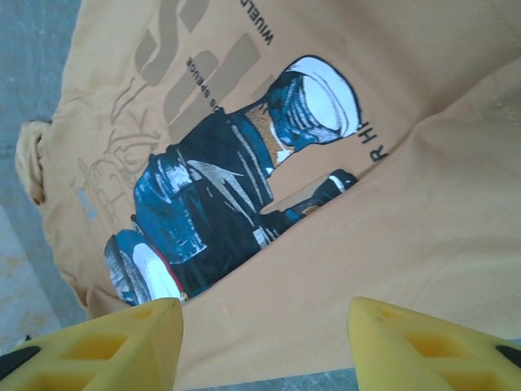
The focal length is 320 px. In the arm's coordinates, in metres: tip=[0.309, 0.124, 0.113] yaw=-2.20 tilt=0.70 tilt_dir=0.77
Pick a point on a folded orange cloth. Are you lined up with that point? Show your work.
Folded orange cloth: pixel (423, 212)
Where the gripper would land if lowered straight down: (383, 213)
Gap right in the picture ≈ 0.019 m
Gap up in the picture ≈ 0.005 m
Picture right, in the arm's axes = (cos(yaw), sin(yaw)) = (cos(-2.20), sin(-2.20)) = (-0.589, -0.808)
Picture up, in the arm's axes = (-sin(yaw), cos(yaw)) = (0.808, -0.589)
Move = gap right · picture right + gap up · picture up = 0.019 · (-0.589, -0.808) + 0.005 · (0.808, -0.589) = (-0.007, -0.018) m
Goal = tip + move = (0.309, 0.124) + (-0.007, -0.018) = (0.302, 0.106) m
Distance to move = √((-0.007)² + (-0.018)²) = 0.019 m
Lined up (within 0.02 m)? 0.019 < 0.02, so yes
